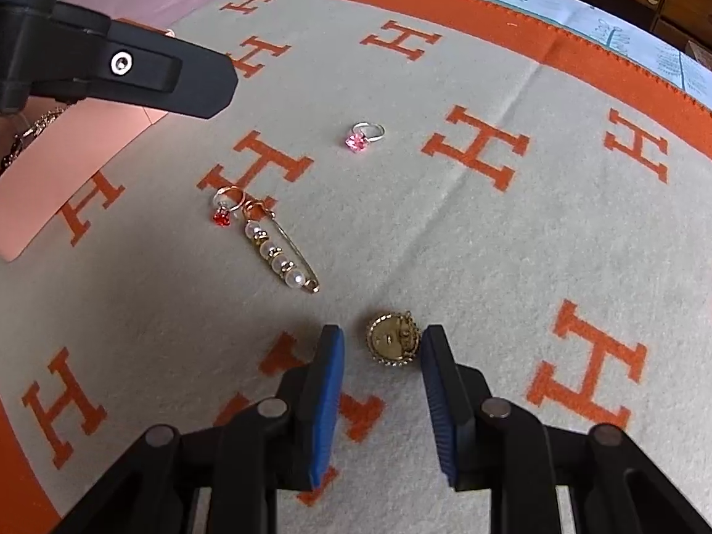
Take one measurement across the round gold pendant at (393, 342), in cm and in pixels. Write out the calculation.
Physical size ≈ 1.9 cm
Edge pixels: (392, 312), (394, 365)
Size in pixels = √((394 − 392)² + (365 − 312)²) = 53 px
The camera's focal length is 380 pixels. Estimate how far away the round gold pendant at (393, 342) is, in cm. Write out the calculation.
Depth = focal length × physical size / size in pixels = 380 × 1.9 / 53 = 13.6 cm
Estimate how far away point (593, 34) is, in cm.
26.8
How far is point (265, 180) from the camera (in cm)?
17.1
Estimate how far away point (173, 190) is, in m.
0.170
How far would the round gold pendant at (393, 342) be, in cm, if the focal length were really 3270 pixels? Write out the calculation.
Depth = focal length × physical size / size in pixels = 3270 × 1.9 / 53 = 117.2 cm
